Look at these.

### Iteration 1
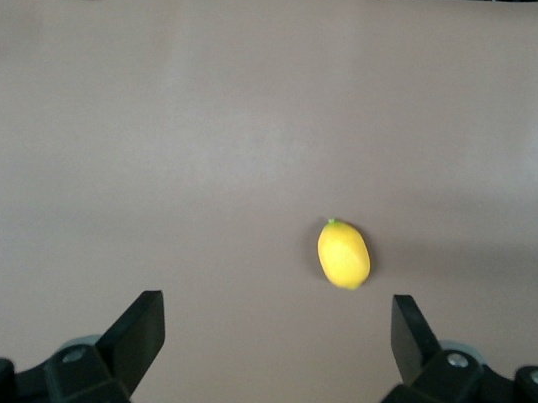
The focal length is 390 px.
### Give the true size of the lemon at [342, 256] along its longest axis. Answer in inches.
3.8


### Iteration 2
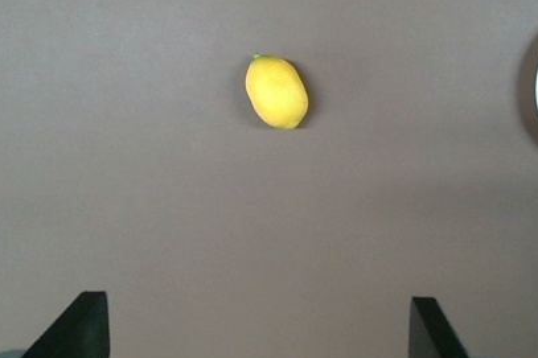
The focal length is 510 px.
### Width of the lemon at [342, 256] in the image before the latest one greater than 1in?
yes

